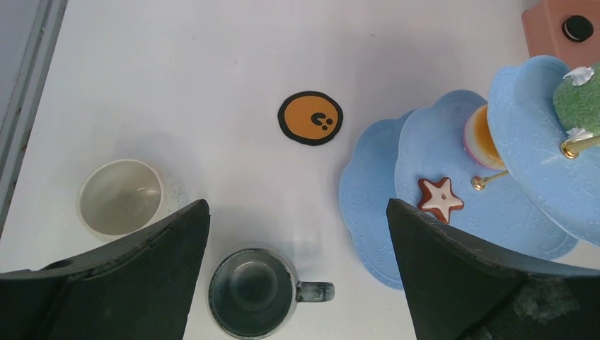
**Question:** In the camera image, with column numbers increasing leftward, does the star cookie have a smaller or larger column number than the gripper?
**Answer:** smaller

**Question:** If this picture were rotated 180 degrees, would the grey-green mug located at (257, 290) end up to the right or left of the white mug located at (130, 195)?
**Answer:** left

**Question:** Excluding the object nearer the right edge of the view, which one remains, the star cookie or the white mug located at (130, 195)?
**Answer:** the white mug

